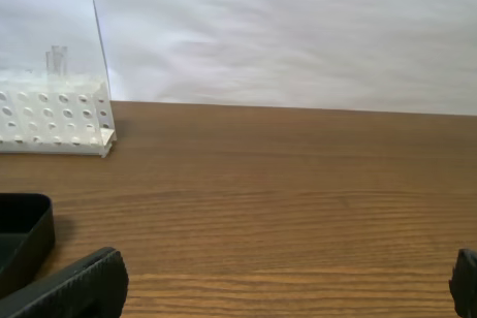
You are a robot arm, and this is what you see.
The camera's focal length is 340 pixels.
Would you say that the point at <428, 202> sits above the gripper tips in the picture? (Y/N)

Y

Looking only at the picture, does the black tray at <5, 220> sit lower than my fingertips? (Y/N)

N

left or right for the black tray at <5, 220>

left

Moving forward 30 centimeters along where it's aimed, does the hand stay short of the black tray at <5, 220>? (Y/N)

N

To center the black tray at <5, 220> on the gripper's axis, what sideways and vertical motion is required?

26.6 centimeters to the left, then 11.9 centimeters down

